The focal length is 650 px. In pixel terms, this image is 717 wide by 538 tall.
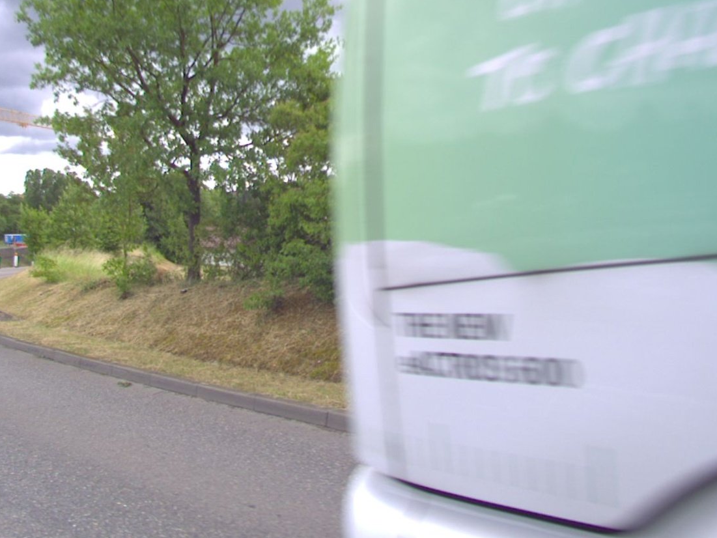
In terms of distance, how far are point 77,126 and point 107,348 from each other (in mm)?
5525

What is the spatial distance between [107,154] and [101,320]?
568 cm

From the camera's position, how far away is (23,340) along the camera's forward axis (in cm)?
1239

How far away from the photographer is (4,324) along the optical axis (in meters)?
16.9

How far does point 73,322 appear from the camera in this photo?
13.9m

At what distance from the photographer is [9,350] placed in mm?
11379

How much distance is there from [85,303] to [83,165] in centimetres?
510

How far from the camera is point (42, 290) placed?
2042cm

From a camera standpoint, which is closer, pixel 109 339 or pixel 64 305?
pixel 109 339

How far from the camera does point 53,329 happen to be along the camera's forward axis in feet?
46.0

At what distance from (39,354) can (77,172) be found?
8861 mm

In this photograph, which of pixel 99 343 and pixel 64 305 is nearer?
pixel 99 343

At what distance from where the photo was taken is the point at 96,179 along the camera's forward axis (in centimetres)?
1746

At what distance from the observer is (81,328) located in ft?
43.2

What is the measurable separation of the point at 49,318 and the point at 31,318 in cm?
123

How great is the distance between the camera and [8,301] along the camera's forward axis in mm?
21022

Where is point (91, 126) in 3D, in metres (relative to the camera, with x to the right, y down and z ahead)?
(-6.18, -3.20, 14.46)

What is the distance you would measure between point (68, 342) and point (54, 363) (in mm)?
2253

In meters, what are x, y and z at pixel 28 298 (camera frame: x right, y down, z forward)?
(-10.52, 0.92, 19.90)

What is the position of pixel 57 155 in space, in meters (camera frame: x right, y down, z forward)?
(-8.63, -3.14, 17.86)
